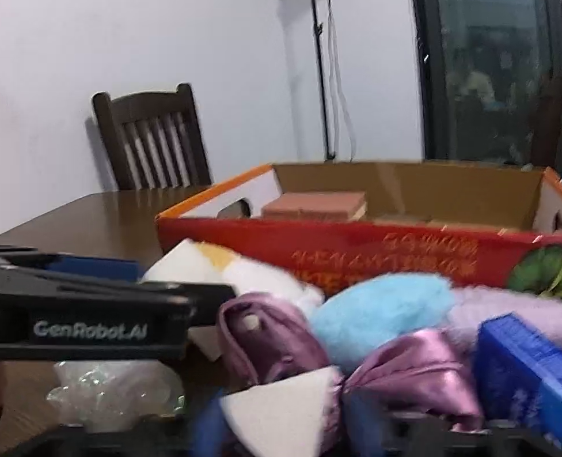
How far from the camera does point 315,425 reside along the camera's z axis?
0.121 metres

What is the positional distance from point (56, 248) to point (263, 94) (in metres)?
1.359

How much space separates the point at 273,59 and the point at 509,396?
1885 millimetres

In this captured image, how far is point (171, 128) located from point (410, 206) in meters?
0.885

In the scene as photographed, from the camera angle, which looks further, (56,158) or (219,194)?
(56,158)

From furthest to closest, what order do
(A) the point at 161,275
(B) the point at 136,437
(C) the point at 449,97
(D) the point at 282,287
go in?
(C) the point at 449,97 → (D) the point at 282,287 → (A) the point at 161,275 → (B) the point at 136,437

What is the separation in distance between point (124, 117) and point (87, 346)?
0.960 m

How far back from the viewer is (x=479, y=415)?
0.459 ft

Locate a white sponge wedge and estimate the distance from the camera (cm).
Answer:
[281,421], 12.2 cm

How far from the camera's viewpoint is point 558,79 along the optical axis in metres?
1.186

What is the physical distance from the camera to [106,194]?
906 millimetres

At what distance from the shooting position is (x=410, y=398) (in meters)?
0.152

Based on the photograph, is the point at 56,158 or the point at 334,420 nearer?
the point at 334,420

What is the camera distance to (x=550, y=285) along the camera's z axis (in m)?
0.226

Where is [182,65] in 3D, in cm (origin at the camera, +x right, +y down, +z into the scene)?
(-30.8, -52.4, 127.3)

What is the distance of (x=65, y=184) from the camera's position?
35.47 inches

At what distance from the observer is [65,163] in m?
0.896

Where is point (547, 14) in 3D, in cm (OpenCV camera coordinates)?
(115.5, -100.7, 146.3)
